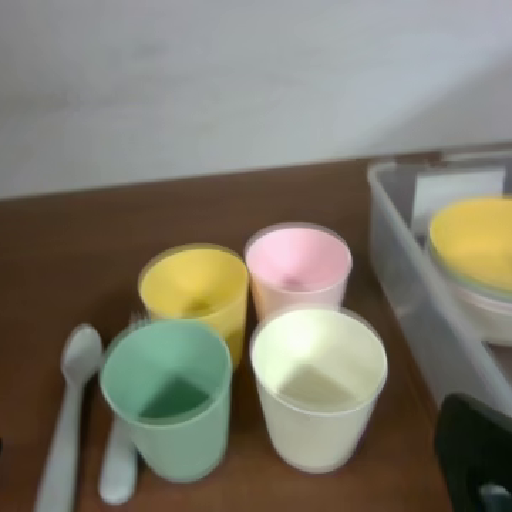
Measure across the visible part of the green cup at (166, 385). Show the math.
Real span ~ 9.8 cm
Endpoints: (166, 320), (166, 478)
Span in pixels = 478 - 320 = 158 px
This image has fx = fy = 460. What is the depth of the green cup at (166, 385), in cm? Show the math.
Distance = focal length * real span / span in pixels = 460 * 9.8 / 158 = 28.5 cm
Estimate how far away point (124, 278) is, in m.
0.471
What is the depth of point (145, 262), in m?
0.488
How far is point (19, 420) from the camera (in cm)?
34.6
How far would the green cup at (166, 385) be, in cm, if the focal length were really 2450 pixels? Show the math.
Distance = focal length * real span / span in pixels = 2450 * 9.8 / 158 = 152.0 cm
